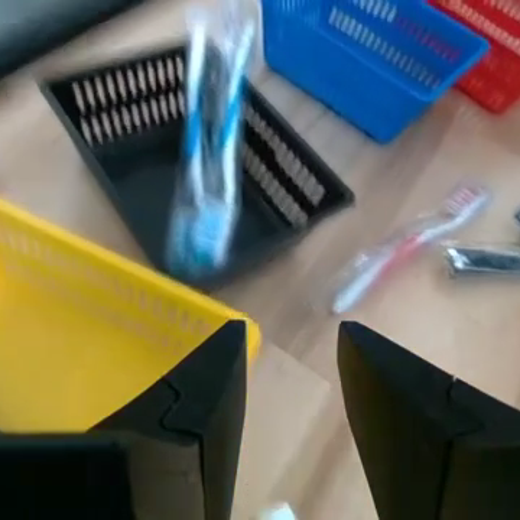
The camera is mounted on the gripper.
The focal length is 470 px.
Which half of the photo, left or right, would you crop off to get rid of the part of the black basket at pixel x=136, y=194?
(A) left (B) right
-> A
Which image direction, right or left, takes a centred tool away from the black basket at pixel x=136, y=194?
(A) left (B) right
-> B
